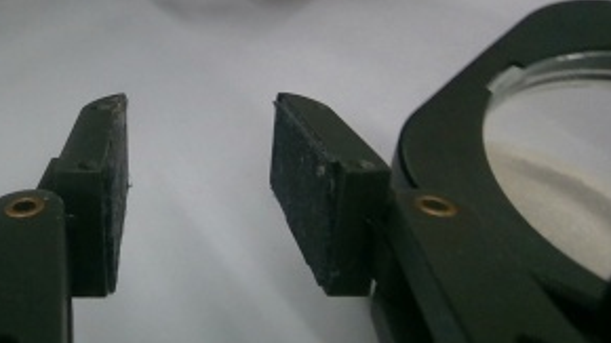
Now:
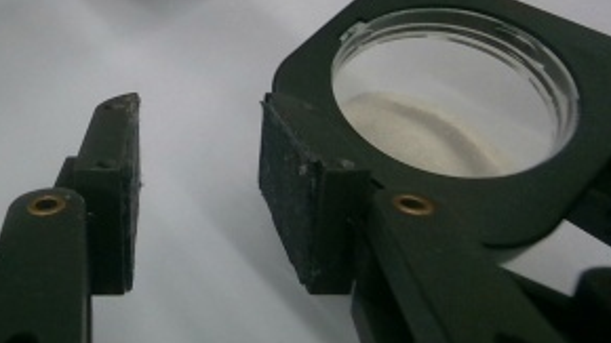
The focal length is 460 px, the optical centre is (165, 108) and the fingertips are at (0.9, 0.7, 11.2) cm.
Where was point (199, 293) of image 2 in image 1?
out of view
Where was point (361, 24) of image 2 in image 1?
[517, 69]
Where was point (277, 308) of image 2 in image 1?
out of view
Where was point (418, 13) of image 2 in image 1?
[595, 58]
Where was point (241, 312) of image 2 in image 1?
out of view
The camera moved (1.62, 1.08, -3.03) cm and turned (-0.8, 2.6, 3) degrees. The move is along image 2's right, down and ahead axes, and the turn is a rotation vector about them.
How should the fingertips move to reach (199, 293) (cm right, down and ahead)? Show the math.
In image 1: out of view, so can't triangulate
Depth by eye ~ 18.1 cm
Right of the camera = (x - centre x) * depth / focal length = (199 - 165) * 18.1 / 460 = 1.3 cm
Down from the camera = (y - centre y) * depth / focal length = (293 - 108) * 18.1 / 460 = 7.3 cm
Offset = (right, down, depth) - fingertips = (1.3, 7.3, 18.1) - (0.9, 0.7, 11.2) = (0.4, 6.6, 6.9) cm
Between the fingers? no
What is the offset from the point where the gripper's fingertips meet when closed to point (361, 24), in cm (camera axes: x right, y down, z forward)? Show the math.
In image 1: (517, 69)
Lens distortion: small
With the camera's turn undone = (517, 69) rotated by (0.8, -2.6, -3) degrees = (483, 47)
Shift in x = 483 - 361 = 122 px
Pixels from centre = 483 - 165 = 318 px
Depth = (focal length * move right - pixels from centre * move ahead) / shift = (460 * 1.62 - 318 * (-3.03)) / 122 = (745.2 - (-963.54)) / 122 = 1708.74 / 122 = 14.0 cm
Right of the camera = (x - centre x) * depth / focal length = (361 - 165) * 14.0 / 460 = 6.0 cm
Down from the camera = (y - centre y) * depth / focal length = (24 - 108) * 14.0 / 460 = -2.6 cm
Offset = (right, down, depth) - fingertips = (6.0, -2.6, 14.0) - (0.9, 0.7, 11.2) = (5.1, -3.3, 2.8) cm
Between the fingers? no
